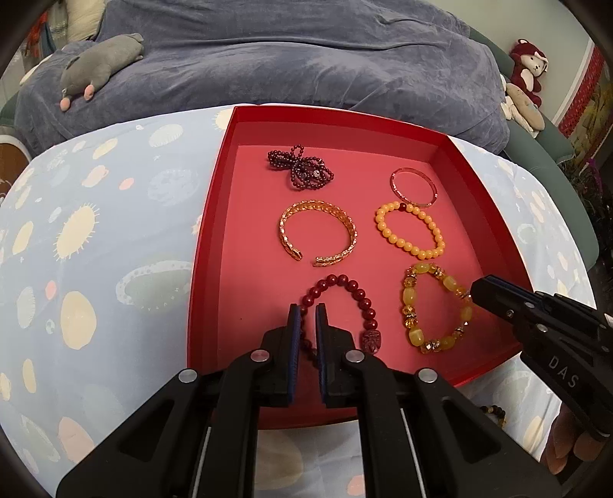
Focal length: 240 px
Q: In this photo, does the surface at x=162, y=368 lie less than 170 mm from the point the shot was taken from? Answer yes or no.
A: yes
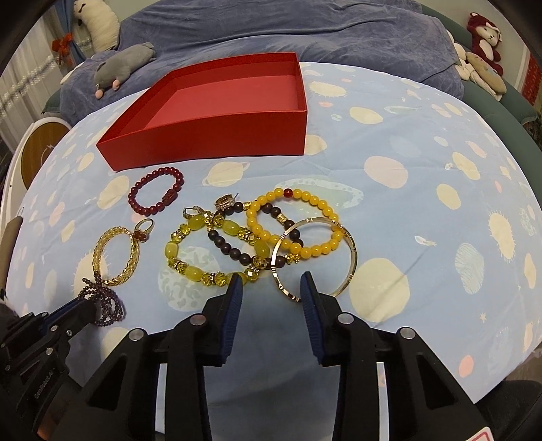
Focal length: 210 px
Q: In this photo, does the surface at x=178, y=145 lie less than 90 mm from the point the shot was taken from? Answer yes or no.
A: no
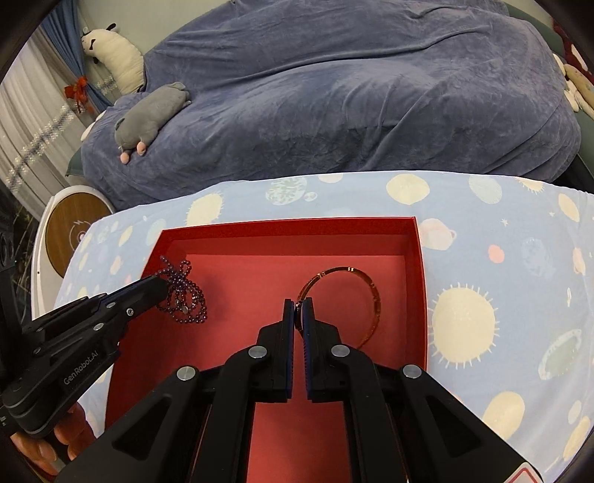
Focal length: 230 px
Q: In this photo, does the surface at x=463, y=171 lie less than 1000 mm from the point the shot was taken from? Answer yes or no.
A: yes
